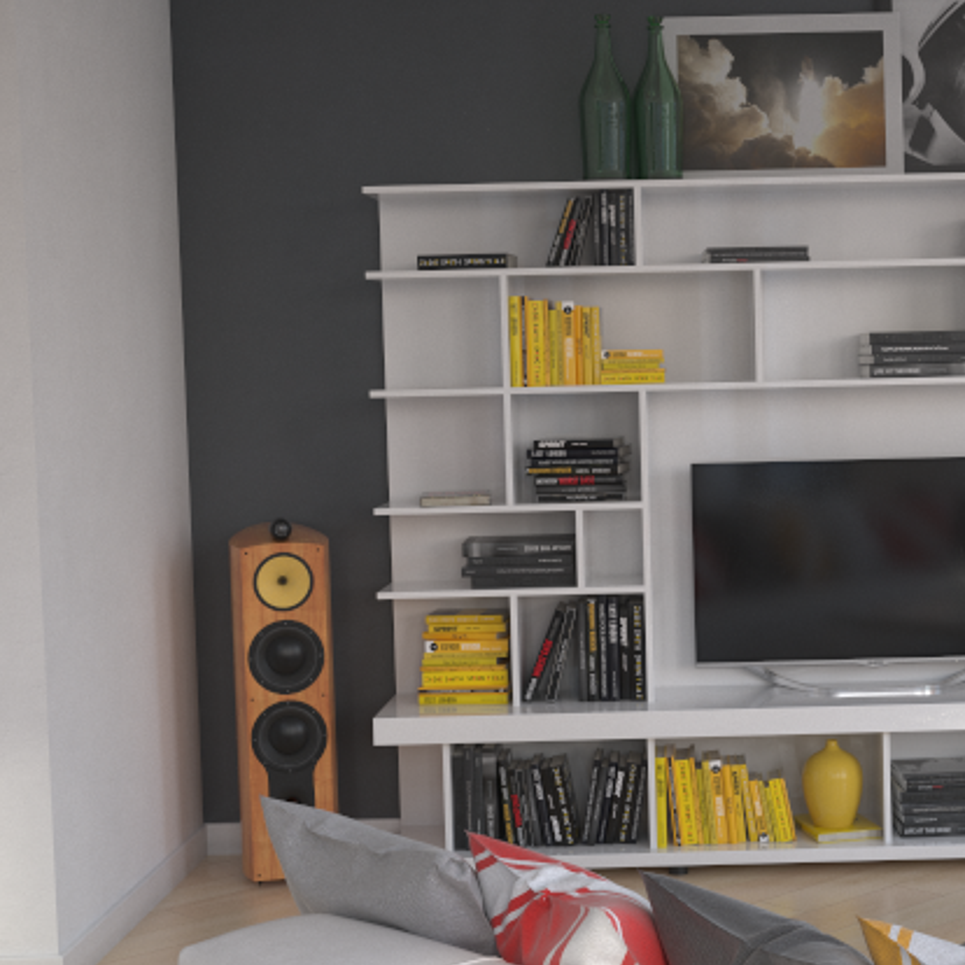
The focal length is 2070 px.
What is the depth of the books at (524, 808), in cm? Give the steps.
Opposite edges: (524, 758), (527, 846)
Real span ~ 26.6 cm
Apparent span = sqrt((527 - 524)**2 + (846 - 758)**2) = 88 px
Depth = focal length * real span / apparent span = 2070 * 26.6 / 88 = 625.7 cm
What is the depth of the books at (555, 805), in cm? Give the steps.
Opposite edges: (551, 755), (560, 845)
Real span ~ 27.2 cm
Apparent span = sqrt((560 - 551)**2 + (845 - 755)**2) = 90 px
Depth = focal length * real span / apparent span = 2070 * 27.2 / 90 = 625.6 cm
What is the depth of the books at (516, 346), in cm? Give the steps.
Opposite edges: (515, 295), (517, 387)
Real span ~ 28.0 cm
Apparent span = sqrt((517 - 515)**2 + (387 - 295)**2) = 92 px
Depth = focal length * real span / apparent span = 2070 * 28.0 / 92 = 630.0 cm
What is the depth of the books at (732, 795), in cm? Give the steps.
Opposite edges: (730, 757), (735, 844)
Real span ~ 26.2 cm
Apparent span = sqrt((735 - 730)**2 + (844 - 757)**2) = 87 px
Depth = focal length * real span / apparent span = 2070 * 26.2 / 87 = 623.4 cm
